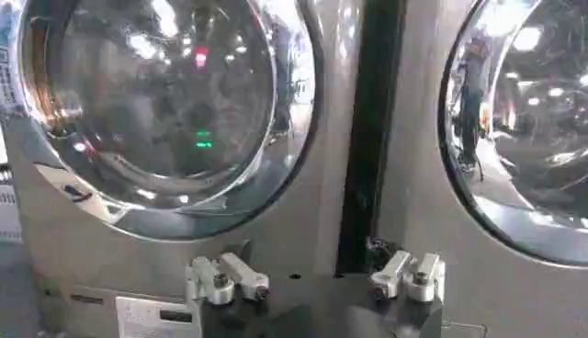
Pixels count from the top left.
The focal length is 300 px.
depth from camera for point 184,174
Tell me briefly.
24.0 inches from the camera.
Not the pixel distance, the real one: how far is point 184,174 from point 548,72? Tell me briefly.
Somewhere around 29.1 inches.
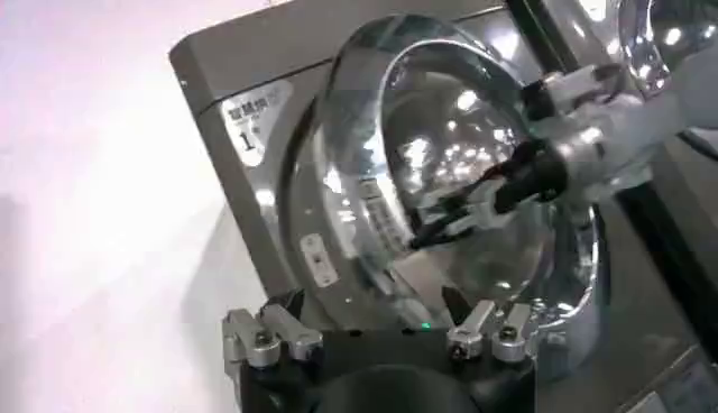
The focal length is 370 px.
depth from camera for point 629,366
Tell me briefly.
26.7 inches from the camera.
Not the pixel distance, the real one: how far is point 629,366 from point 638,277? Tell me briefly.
Somewhere around 6.8 inches.
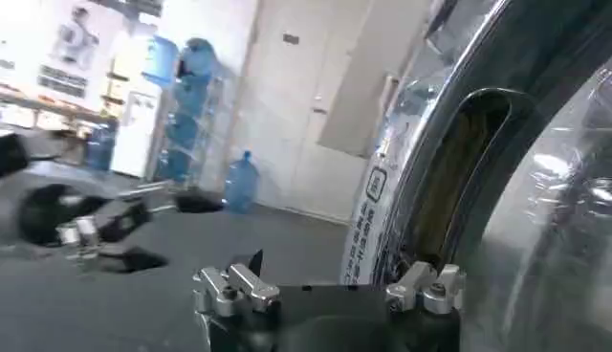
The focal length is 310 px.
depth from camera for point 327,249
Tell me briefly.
87.1 inches from the camera.
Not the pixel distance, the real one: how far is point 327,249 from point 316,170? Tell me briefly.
Somewhere around 44.3 inches.
